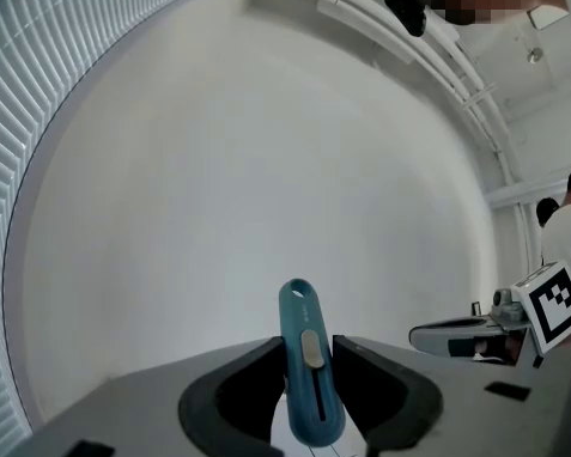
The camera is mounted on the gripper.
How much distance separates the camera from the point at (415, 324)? 600 mm
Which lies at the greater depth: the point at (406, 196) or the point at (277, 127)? The point at (406, 196)
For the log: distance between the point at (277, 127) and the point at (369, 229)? 495 mm
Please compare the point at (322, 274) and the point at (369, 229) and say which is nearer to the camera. The point at (322, 274)
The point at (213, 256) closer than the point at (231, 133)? Yes
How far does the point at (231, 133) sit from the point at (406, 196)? 776 mm
